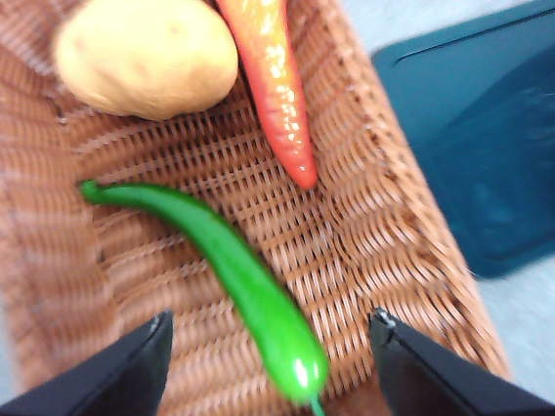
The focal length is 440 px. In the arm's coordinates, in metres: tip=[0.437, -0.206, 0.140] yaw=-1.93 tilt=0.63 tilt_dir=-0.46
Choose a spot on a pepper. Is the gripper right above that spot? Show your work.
Pepper: at (246, 277)
Going straight down, the gripper lands at: (261, 336)
Offset right in the image: about -0.008 m
Offset up in the image: about 0.029 m
Image right, in the arm's axes = (cos(yaw), sin(yaw)) = (cos(-1.93), sin(-1.93)) = (-0.352, -0.936)
Image up, in the arm's axes = (-sin(yaw), cos(yaw)) = (0.936, -0.352)
Move = offset right * image right + offset up * image up = -0.008 * (-0.352, -0.936) + 0.029 * (0.936, -0.352) = (0.030, -0.003) m
New position = tip + move = (0.437, -0.206) + (0.030, -0.003) = (0.467, -0.209) m
Distance to move = sqrt(0.030^2 + (-0.003)^2) = 0.030 m
Lined up (within 0.02 m)? 0.030 >= 0.02, so no
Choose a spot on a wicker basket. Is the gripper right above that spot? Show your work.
Wicker basket: at (374, 244)
Going straight down, the gripper lands at: (261, 336)
Offset right in the image: about 0.060 m
Offset up in the image: about 0.048 m
Image right, in the arm's axes = (cos(yaw), sin(yaw)) = (cos(-1.93), sin(-1.93)) = (-0.352, -0.936)
Image up, in the arm's axes = (-sin(yaw), cos(yaw)) = (0.936, -0.352)
Move = offset right * image right + offset up * image up = 0.060 * (-0.352, -0.936) + 0.048 * (0.936, -0.352) = (0.024, -0.073) m
New position = tip + move = (0.437, -0.206) + (0.024, -0.073) = (0.461, -0.279) m
Distance to move = sqrt(0.024^2 + (-0.073)^2) = 0.077 m
Lined up (within 0.02 m)? 0.077 >= 0.02, so no
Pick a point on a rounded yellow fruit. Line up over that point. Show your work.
Rounded yellow fruit: at (144, 58)
Going straight down, the gripper lands at: (261, 336)
Offset right in the image: about -0.058 m
Offset up in the image: about 0.132 m
Image right, in the arm's axes = (cos(yaw), sin(yaw)) = (cos(-1.93), sin(-1.93)) = (-0.352, -0.936)
Image up, in the arm's axes = (-sin(yaw), cos(yaw)) = (0.936, -0.352)
Move = offset right * image right + offset up * image up = -0.058 * (-0.352, -0.936) + 0.132 * (0.936, -0.352) = (0.144, 0.008) m
New position = tip + move = (0.437, -0.206) + (0.144, 0.008) = (0.581, -0.198) m
Distance to move = sqrt(0.144^2 + 0.008^2) = 0.144 m
Lined up to begin with (within 0.02 m)? 0.144 >= 0.02, so no
